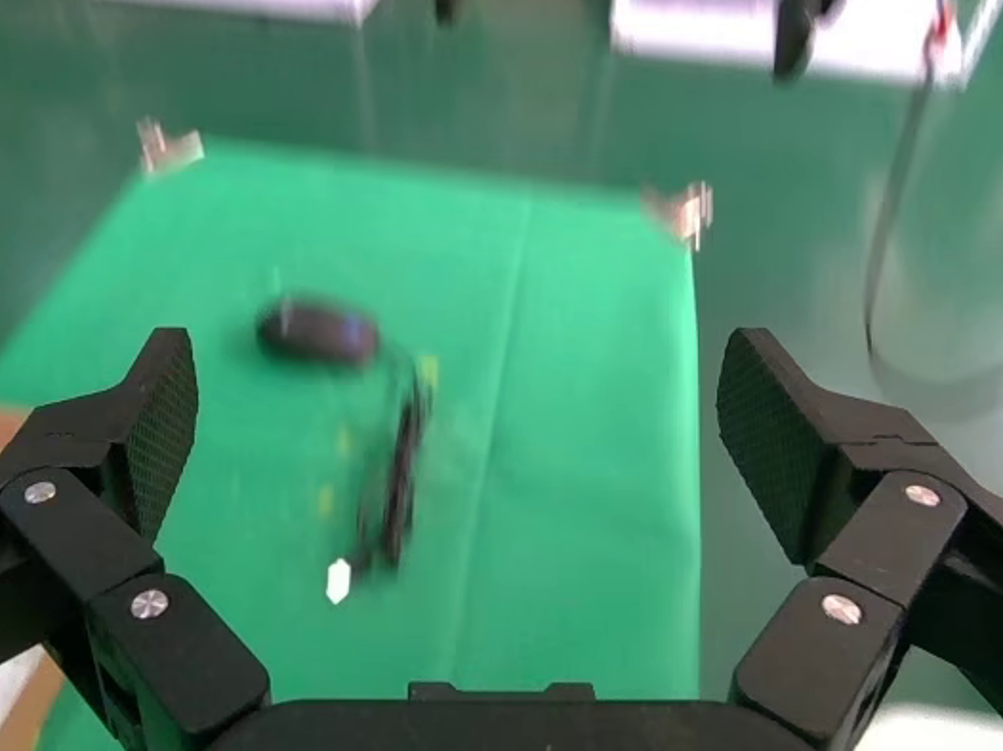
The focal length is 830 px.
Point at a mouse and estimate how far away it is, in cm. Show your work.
Location: (319, 332)
Opposite edges: (257, 320), (380, 344)
Span in pixels = √((380 - 257)² + (344 - 320)²) = 125 px
True span ≈ 10.3 cm
Depth = focal length · true span / span in pixels = 830 · 10.3 / 125 = 68.4 cm
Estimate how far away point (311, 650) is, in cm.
52.2
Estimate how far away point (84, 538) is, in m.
0.096
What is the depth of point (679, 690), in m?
0.502
